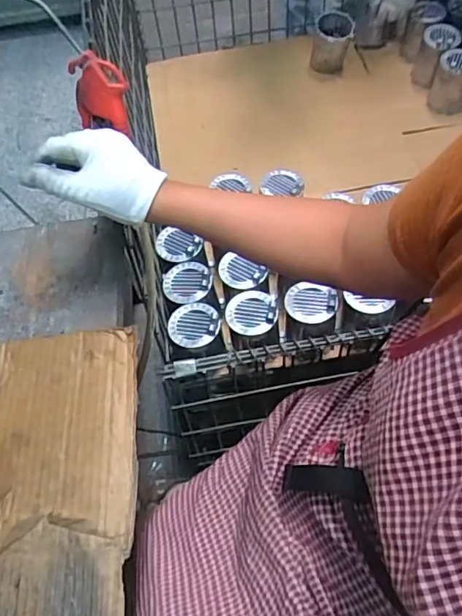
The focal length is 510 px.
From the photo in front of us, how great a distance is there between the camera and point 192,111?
50.29 inches

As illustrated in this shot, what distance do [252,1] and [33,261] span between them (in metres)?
0.998

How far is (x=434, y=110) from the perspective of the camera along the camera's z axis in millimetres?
1169

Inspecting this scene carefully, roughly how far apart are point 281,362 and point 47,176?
541 millimetres

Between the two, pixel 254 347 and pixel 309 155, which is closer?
pixel 254 347

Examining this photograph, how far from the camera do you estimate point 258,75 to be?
1.258m

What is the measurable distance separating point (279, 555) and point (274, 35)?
4.213ft

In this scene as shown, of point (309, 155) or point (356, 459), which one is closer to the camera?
point (356, 459)

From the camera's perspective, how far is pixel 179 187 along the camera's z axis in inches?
19.30

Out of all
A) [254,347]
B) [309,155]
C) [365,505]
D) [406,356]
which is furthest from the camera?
[309,155]

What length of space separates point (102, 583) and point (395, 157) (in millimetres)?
1021

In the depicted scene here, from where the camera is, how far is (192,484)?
0.633 metres

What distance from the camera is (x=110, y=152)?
0.481 metres

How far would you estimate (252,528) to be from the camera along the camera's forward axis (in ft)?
1.639

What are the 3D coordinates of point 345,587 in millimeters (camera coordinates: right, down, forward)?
(101, 245, 447)

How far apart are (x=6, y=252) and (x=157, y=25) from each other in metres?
0.997

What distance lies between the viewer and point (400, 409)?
32.6 cm

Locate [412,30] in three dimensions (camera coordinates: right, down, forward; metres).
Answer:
(0.432, -0.660, 1.215)

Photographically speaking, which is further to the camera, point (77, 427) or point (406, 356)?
point (77, 427)

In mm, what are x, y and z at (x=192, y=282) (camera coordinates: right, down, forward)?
(-68, -45, 893)

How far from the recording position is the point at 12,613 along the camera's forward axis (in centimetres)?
40.3

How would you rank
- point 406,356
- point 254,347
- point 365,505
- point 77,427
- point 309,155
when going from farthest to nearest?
point 309,155 > point 254,347 > point 77,427 > point 365,505 > point 406,356

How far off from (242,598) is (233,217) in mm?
358
